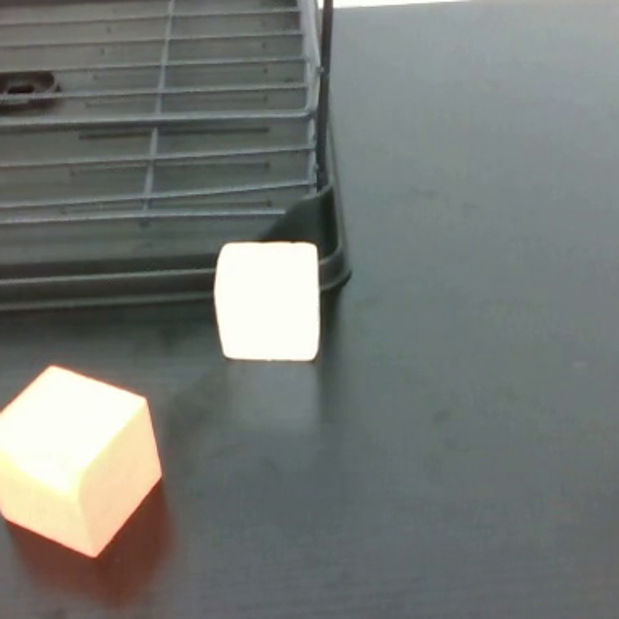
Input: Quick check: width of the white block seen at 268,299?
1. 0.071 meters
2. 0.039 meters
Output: 2.
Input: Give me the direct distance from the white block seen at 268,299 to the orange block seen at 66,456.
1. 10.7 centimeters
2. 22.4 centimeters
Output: 1.
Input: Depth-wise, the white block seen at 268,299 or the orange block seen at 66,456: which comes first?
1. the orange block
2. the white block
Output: 1.
